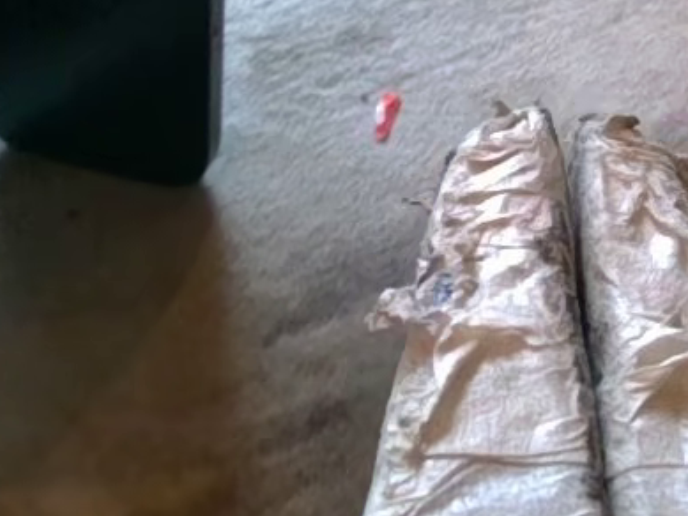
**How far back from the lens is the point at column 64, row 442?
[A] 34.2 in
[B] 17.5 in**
A

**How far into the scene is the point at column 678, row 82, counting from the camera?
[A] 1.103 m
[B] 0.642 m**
A

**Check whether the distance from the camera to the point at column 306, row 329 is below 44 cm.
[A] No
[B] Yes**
A

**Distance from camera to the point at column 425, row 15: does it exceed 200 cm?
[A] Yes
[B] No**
B

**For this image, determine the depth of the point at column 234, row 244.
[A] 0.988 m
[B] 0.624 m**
A

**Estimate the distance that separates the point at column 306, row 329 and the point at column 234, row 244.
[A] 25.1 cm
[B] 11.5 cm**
B

